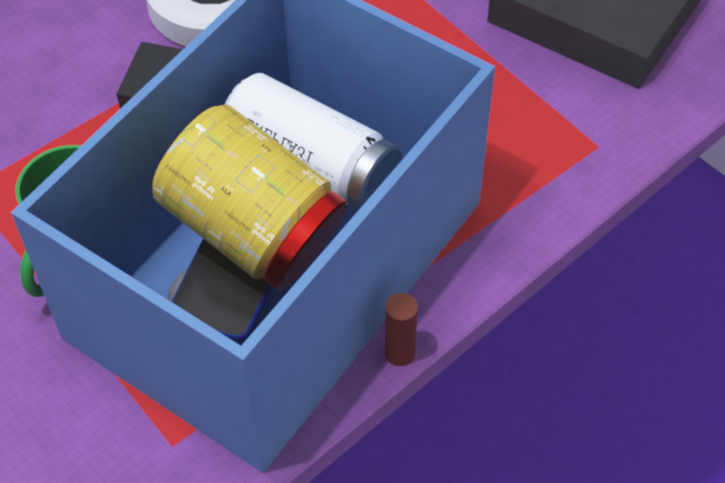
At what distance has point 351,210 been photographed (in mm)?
1058

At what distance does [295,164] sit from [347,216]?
0.577 feet

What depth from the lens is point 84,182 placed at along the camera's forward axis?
0.898m

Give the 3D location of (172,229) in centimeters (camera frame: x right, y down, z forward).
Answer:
(-15.8, -1.0, 104.4)

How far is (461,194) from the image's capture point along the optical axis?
1009mm

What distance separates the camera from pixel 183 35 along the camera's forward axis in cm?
115.3

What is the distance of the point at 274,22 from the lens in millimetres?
1020

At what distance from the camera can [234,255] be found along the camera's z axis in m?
0.884

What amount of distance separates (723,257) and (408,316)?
132.4 centimetres

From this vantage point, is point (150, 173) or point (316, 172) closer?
point (316, 172)

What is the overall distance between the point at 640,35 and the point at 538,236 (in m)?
0.217

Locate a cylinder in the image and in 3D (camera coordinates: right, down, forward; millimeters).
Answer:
[400, 329], at (28, 65, 930)

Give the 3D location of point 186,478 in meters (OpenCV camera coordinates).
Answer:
(-0.129, 0.174, 0.925)

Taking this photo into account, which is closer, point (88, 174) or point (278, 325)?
point (278, 325)

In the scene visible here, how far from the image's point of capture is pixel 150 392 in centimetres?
95.1

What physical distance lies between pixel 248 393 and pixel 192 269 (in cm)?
15.6

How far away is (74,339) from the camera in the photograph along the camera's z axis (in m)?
0.973
